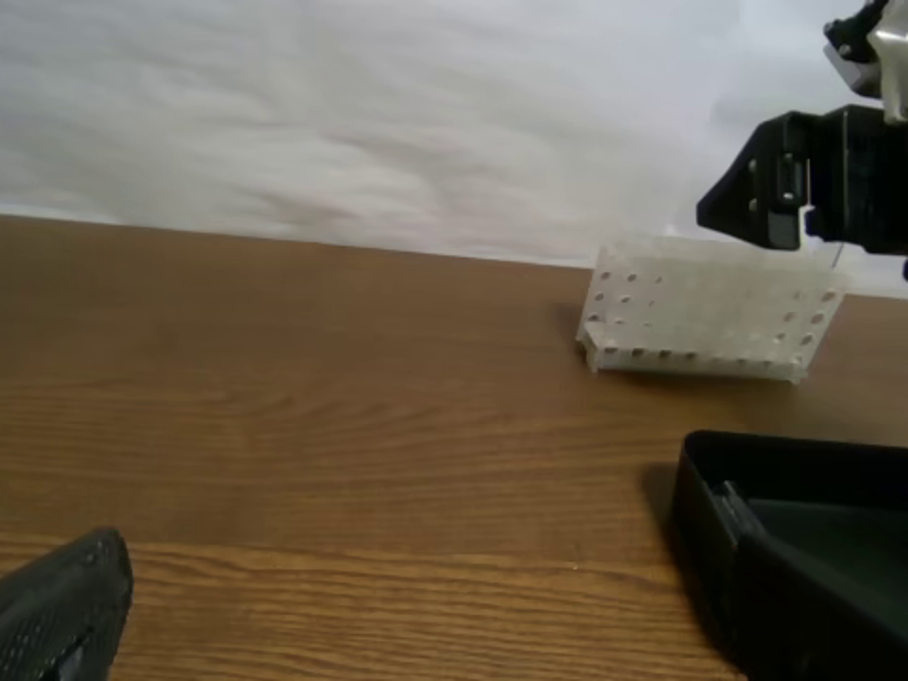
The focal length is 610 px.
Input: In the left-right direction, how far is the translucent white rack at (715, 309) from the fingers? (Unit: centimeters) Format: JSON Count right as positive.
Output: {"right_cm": 20.7}
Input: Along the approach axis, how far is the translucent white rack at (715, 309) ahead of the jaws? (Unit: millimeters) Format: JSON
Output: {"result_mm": 354}
